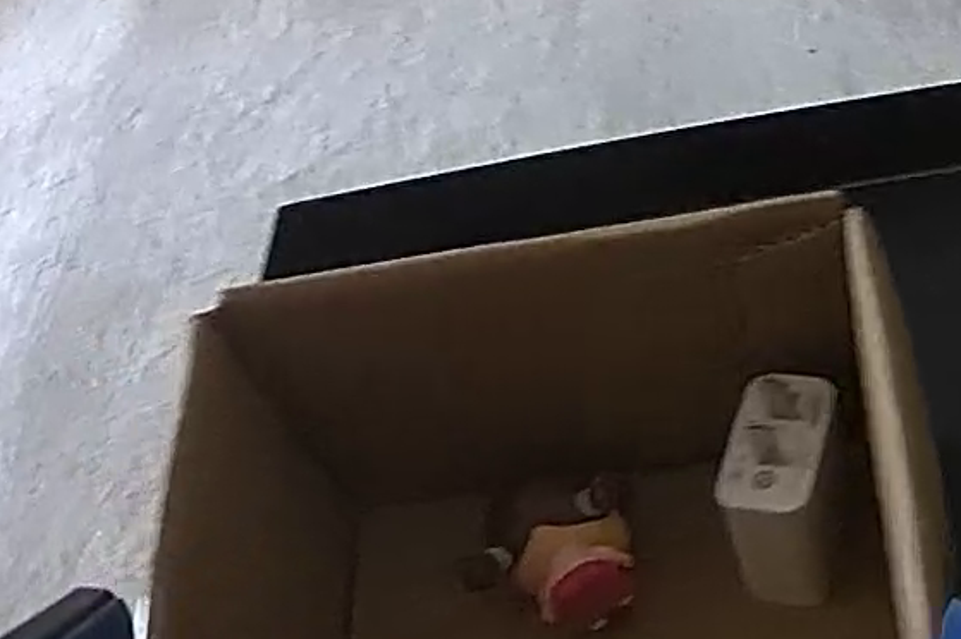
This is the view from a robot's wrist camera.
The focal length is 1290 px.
### If this photo were printed on clear film and viewed from the front, would the small brown-and-red figurine at (559, 543) be on the right or left of the upright white rectangular charger block at (783, 492)?
left

### To set a cup at the far left of the pair in the image, next to which object should it go, the small brown-and-red figurine at (559, 543) or the upright white rectangular charger block at (783, 492)?
the small brown-and-red figurine

